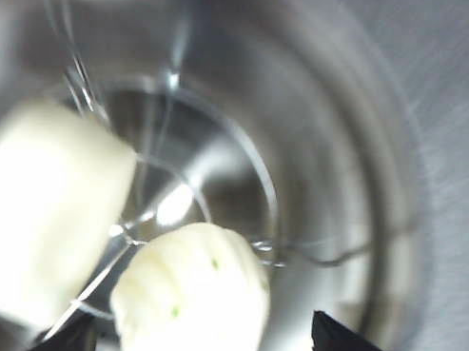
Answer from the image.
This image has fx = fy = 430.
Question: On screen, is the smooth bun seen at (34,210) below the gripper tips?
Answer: No

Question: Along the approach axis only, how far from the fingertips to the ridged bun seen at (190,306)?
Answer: 0.007 metres

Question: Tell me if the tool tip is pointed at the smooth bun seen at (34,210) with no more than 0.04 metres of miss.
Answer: No

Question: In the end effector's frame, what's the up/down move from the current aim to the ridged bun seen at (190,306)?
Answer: Up 0.002 metres

